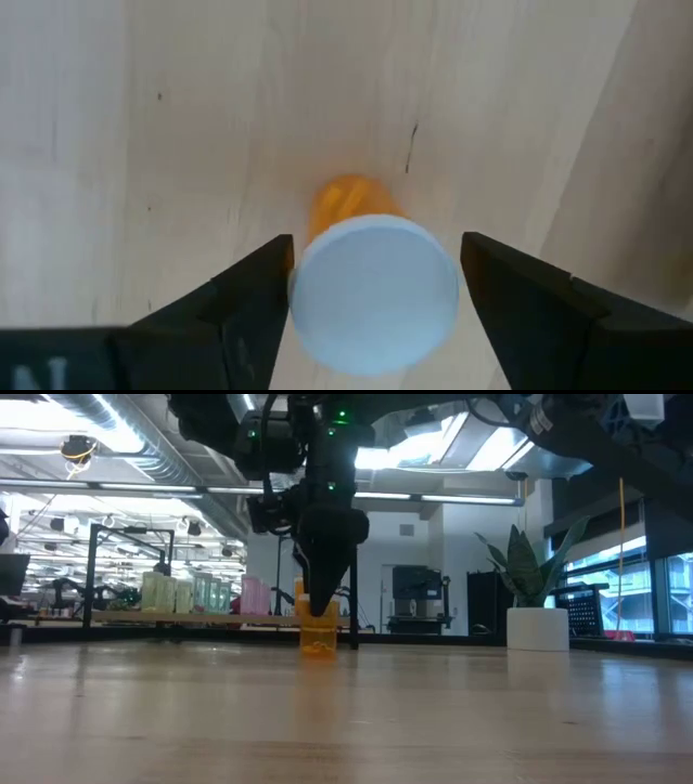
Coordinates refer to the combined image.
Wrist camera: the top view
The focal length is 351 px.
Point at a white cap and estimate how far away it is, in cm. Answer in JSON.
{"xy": [372, 292], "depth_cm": 8.6}
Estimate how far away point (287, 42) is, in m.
0.132
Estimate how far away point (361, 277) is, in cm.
8.5
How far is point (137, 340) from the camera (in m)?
0.040
